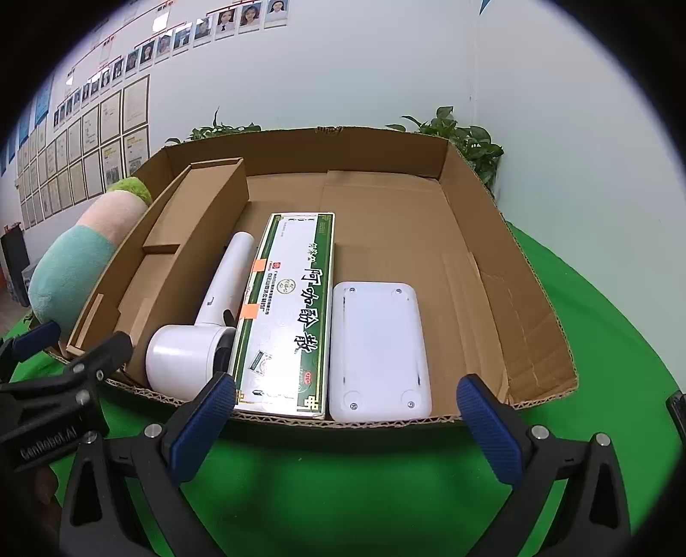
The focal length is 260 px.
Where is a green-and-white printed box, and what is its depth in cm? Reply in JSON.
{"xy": [279, 356], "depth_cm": 15.2}
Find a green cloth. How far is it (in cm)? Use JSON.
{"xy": [272, 490], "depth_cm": 12.0}
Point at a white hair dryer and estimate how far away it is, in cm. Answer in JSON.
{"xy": [184, 356], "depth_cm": 13.0}
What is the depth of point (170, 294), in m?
0.16
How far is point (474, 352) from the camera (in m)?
0.19
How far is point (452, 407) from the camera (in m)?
0.16
